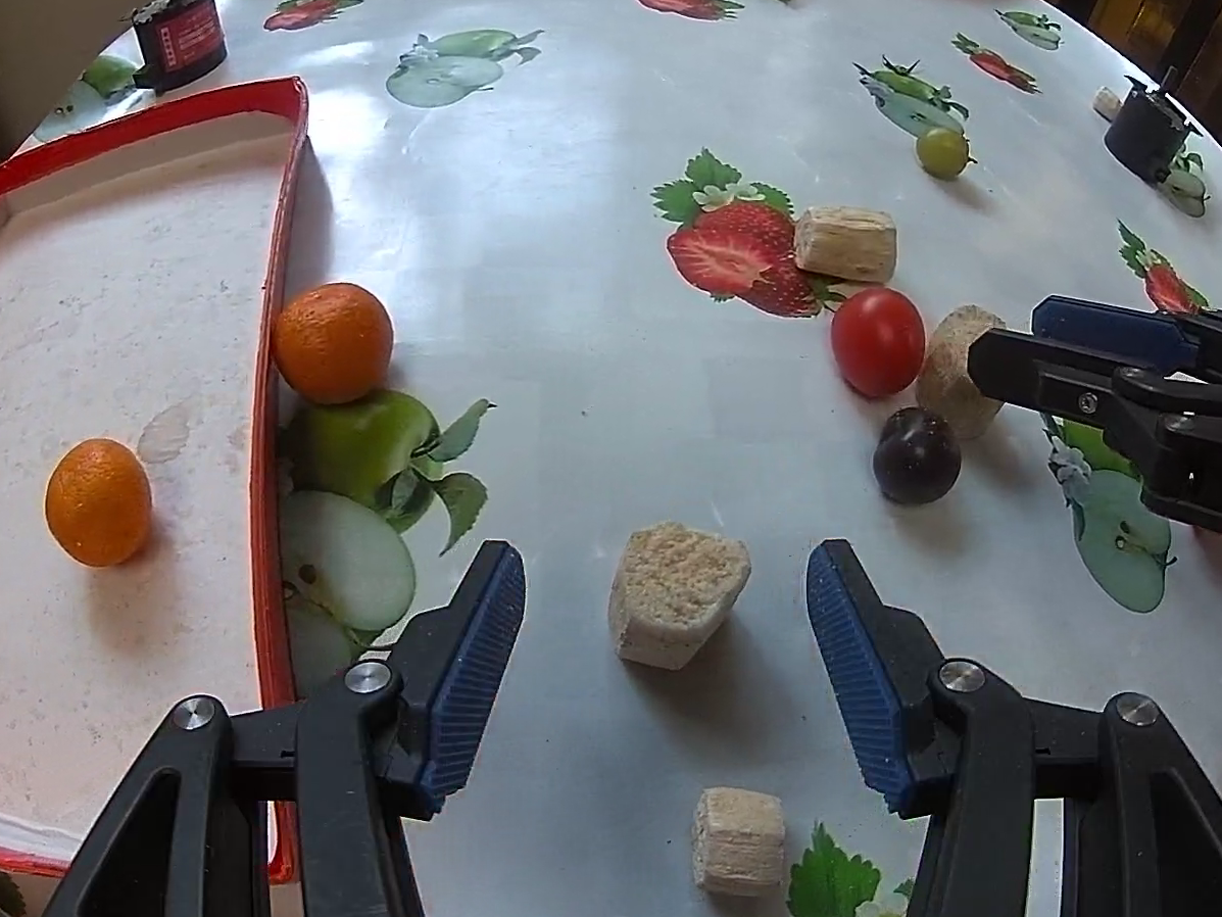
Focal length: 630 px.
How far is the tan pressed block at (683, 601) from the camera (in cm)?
13.4
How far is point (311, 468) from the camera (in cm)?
15.9
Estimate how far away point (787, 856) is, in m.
0.12
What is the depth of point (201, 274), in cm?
18.8
